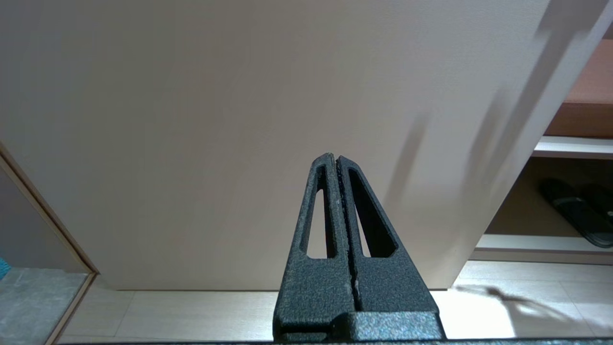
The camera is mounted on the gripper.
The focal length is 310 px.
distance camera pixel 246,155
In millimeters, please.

556 mm

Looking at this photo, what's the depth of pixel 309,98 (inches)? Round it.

19 in

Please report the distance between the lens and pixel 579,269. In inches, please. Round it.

38 in

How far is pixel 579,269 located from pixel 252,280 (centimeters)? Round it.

99 cm

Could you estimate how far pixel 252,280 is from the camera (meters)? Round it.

0.81 m

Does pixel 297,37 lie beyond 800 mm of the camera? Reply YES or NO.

NO

